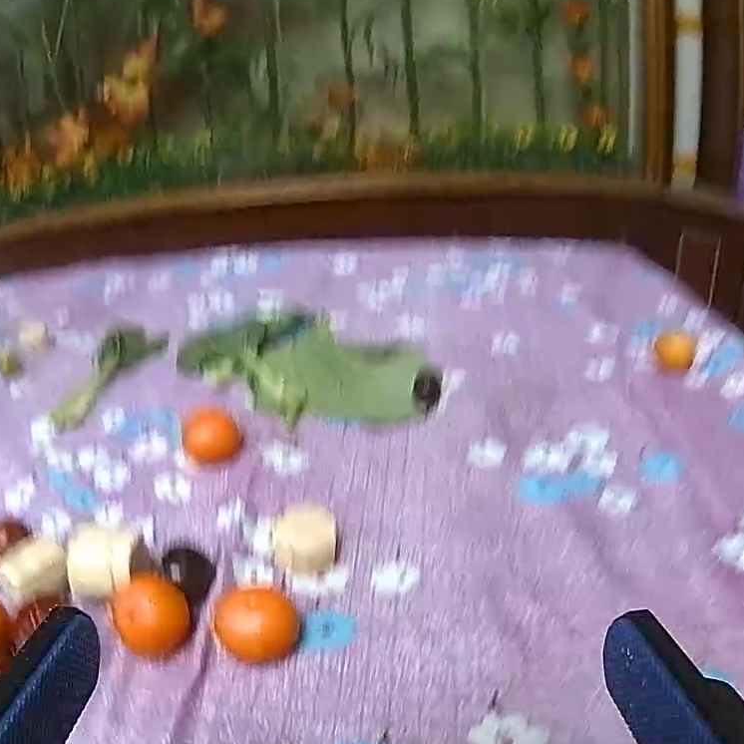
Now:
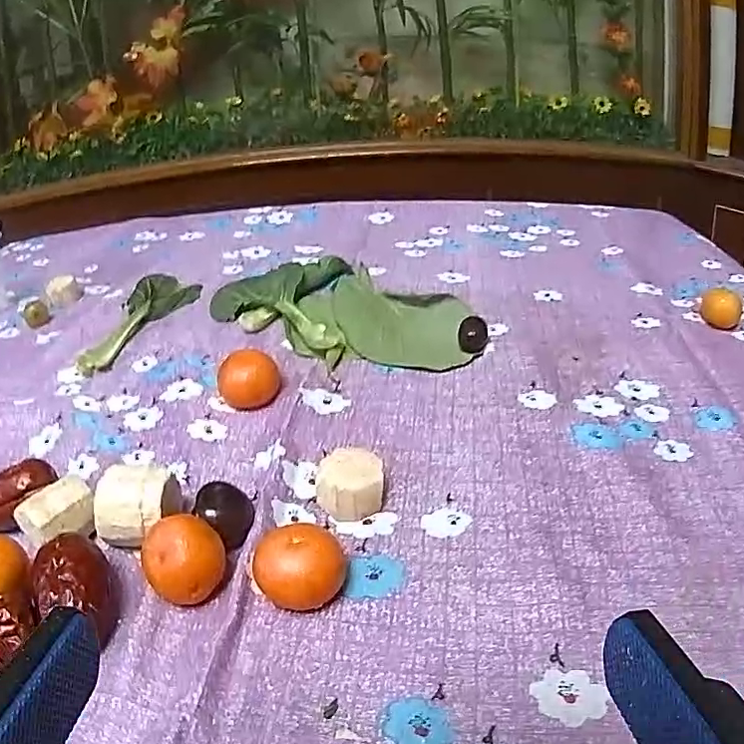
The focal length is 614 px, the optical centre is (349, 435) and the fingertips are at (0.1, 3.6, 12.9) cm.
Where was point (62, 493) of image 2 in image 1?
[36, 552]
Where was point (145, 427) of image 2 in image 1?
[114, 484]
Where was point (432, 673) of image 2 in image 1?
[378, 721]
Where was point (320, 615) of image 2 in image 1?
[276, 667]
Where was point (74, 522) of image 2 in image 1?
[49, 581]
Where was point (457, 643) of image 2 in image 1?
[402, 694]
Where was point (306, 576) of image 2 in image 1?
[262, 633]
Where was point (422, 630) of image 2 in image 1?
[370, 681]
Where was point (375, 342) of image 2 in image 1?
[333, 397]
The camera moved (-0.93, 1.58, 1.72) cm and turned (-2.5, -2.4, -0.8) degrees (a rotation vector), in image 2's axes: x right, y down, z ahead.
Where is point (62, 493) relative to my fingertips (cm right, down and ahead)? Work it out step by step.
Same point in image 1: (36, 552)
Lens distortion: too large to triangulate
Depth ≈ 24.3 cm
Right of the camera ≈ -12.4 cm
Down from the camera ≈ 2.5 cm
Offset = (right, down, depth) - fingertips = (-12.4, 2.5, 24.3) - (0.1, 3.6, 12.9) = (-12.5, -1.1, 11.4) cm
Is that point where the fingertips would close? no
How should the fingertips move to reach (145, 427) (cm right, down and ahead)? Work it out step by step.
Same point in image 1: (114, 484)
Lens distortion: too large to triangulate
Depth ≈ 32.6 cm
Right of the camera ≈ -11.3 cm
Down from the camera ≈ -0.5 cm
Offset = (right, down, depth) - fingertips = (-11.3, -0.5, 32.6) - (0.1, 3.6, 12.9) = (-11.4, -4.1, 19.7) cm
Is that point where the fingertips would close? no
